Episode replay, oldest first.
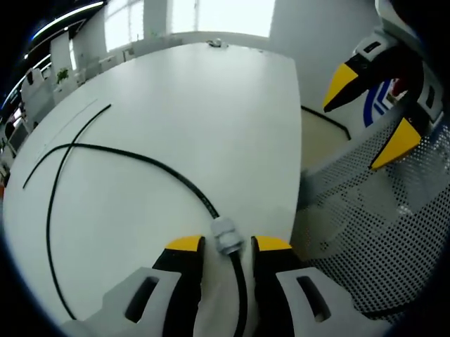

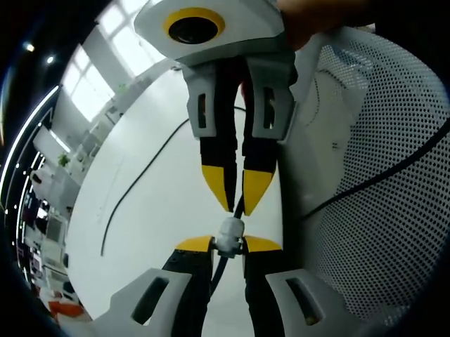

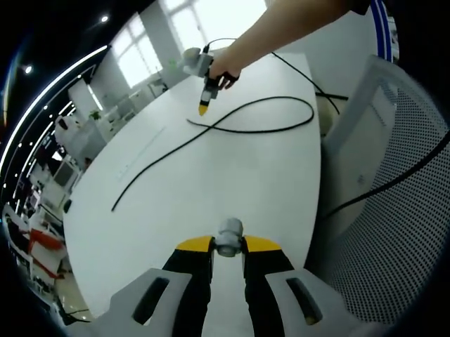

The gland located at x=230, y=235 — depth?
0.109 m or so.
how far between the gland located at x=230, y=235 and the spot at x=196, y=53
About 0.370 m apart.
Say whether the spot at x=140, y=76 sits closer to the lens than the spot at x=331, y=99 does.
No
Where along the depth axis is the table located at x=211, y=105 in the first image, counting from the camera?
The table located at x=211, y=105 in the first image sits about 0.257 m away.
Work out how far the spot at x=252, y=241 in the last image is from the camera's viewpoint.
About 0.098 m from the camera.
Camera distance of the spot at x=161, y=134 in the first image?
The camera is 0.199 m from the spot at x=161, y=134 in the first image.
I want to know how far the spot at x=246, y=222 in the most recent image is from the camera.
0.234 m.
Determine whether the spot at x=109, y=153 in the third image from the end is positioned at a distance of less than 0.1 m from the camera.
No
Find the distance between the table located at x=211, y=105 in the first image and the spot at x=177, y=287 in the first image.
Roughly 0.271 m.
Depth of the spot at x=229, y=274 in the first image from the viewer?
Its depth is about 0.103 m.
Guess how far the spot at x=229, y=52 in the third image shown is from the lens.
I'd say 0.247 m.
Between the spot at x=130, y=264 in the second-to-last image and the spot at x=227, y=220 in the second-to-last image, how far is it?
I get 0.314 m.
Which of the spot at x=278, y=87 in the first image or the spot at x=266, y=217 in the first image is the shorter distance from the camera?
The spot at x=266, y=217 in the first image is nearer the lens.
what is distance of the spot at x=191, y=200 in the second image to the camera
0.280 m from the camera.
